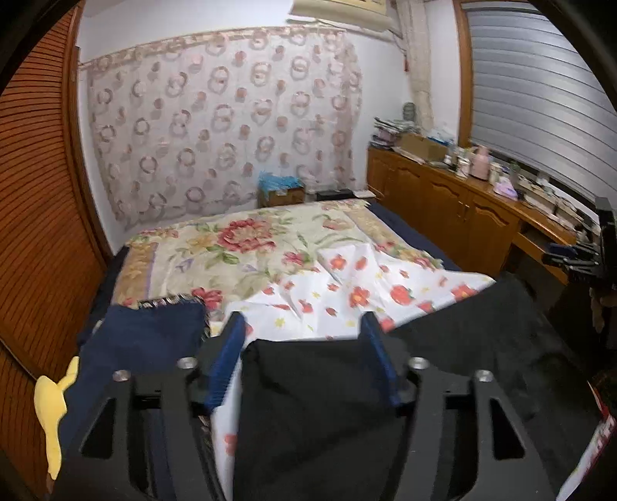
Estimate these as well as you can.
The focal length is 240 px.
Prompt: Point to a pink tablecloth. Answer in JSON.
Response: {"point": null}

